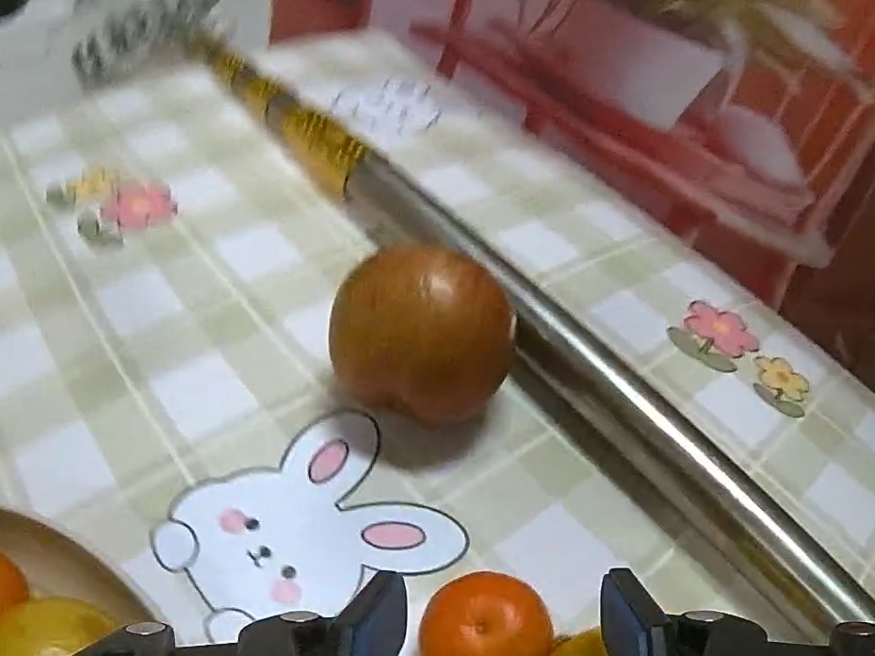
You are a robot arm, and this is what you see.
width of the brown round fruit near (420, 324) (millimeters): 64
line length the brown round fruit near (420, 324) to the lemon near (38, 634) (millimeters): 147
